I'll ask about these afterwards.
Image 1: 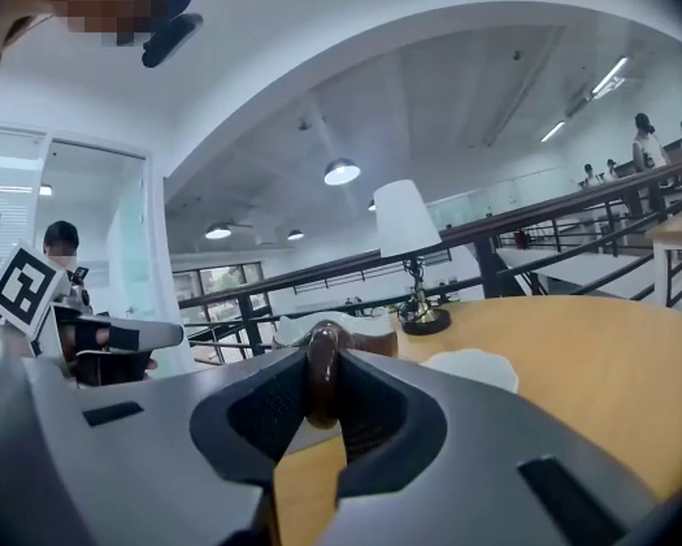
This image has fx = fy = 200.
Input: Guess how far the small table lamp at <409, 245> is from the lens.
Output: It's about 0.43 m away.
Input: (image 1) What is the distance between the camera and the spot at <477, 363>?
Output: Somewhere near 0.18 m.
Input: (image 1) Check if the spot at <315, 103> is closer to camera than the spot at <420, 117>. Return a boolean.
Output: True
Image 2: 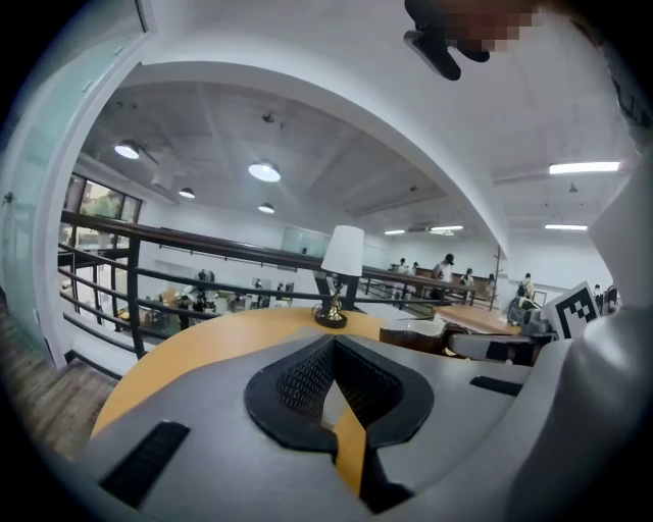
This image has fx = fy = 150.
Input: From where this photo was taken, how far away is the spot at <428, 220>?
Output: The camera is 5.18 m from the spot at <428, 220>.
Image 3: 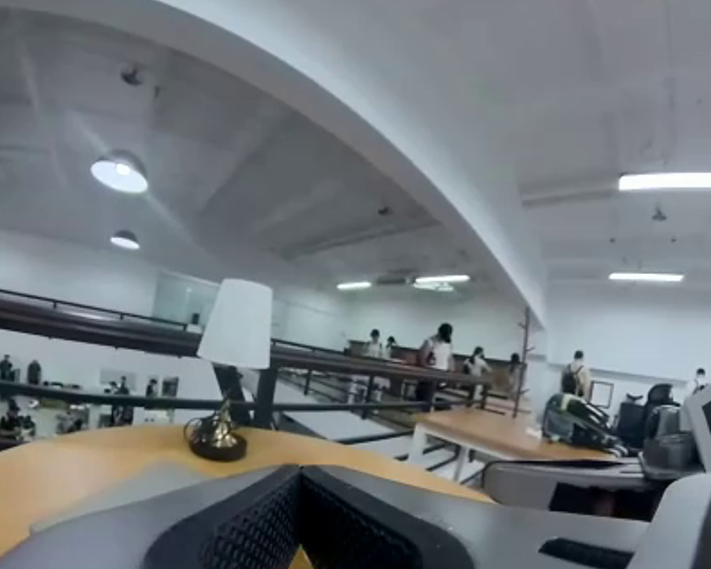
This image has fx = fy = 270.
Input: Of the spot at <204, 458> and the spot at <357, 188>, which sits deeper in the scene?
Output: I think the spot at <357, 188>.
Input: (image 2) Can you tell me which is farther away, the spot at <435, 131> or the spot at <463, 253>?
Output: The spot at <463, 253>, by depth.
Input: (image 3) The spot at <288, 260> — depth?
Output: Depth: 6.43 m.
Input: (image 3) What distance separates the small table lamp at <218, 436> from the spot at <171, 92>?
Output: That's roughly 3.50 m.
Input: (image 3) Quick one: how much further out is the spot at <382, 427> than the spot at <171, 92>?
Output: My estimate is 1.17 m.
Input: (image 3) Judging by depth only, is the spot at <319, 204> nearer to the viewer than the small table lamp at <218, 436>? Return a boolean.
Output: False
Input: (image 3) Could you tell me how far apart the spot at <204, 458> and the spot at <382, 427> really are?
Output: My estimate is 3.56 m.
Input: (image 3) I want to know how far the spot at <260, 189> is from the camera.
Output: Close to 4.29 m.
